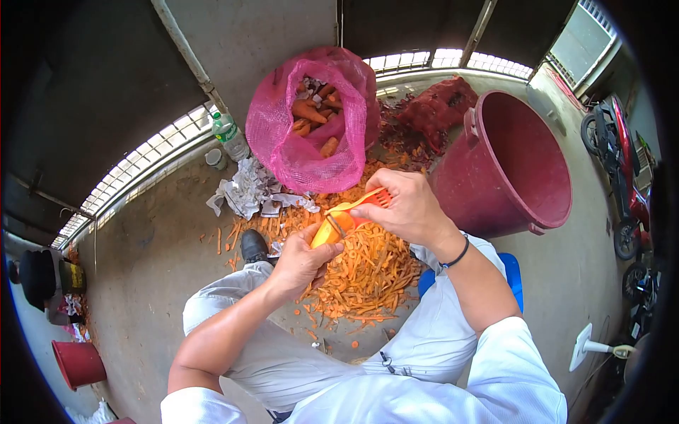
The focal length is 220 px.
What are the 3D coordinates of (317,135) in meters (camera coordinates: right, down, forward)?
(-0.060, -0.249, 0.644)

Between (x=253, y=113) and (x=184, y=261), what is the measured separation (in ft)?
2.549

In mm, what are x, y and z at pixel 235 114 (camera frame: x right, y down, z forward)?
(-467, -468, 848)

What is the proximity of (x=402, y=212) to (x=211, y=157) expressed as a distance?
0.944 metres

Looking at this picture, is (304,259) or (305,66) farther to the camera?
(305,66)

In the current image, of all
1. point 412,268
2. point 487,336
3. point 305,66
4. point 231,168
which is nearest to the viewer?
point 487,336

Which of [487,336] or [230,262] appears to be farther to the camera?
[230,262]

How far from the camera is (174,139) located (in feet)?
3.228

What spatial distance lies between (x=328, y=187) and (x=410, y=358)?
0.476m

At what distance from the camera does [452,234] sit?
264mm

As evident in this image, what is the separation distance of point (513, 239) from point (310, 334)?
3.331ft

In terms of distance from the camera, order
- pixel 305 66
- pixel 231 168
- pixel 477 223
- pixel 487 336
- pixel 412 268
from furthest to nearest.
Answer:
pixel 231 168, pixel 412 268, pixel 477 223, pixel 305 66, pixel 487 336

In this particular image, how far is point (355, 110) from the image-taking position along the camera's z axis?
0.551 metres

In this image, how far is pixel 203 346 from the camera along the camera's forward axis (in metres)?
0.237

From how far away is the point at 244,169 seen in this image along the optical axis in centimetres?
81.0

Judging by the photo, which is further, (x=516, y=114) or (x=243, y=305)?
(x=516, y=114)

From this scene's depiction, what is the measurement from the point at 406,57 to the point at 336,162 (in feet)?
3.016

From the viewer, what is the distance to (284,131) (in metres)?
0.511

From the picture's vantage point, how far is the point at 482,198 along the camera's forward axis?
491mm

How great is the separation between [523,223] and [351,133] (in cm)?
54.9

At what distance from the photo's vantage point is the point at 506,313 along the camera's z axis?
253mm

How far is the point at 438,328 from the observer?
353 mm

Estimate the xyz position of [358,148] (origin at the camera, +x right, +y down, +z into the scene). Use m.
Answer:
(0.061, -0.186, 0.581)
